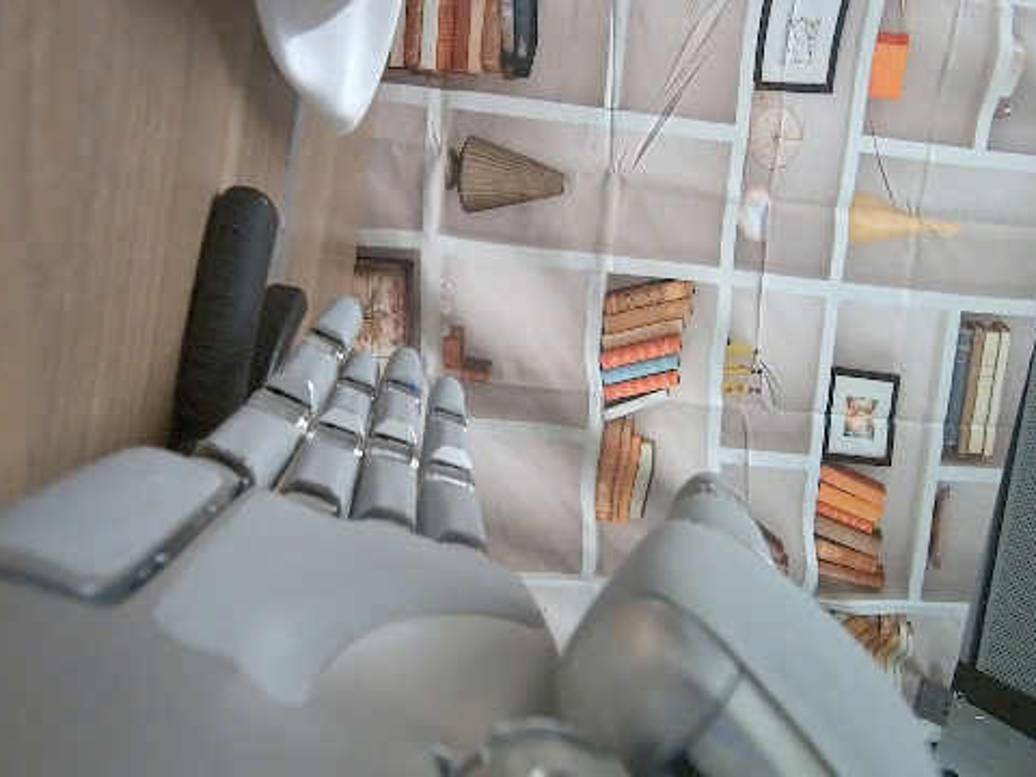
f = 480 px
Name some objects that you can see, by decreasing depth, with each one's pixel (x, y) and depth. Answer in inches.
1. black cylindrical handle: [283, 309]; 9.4 in
2. black cylindrical handle: [214, 370]; 7.0 in

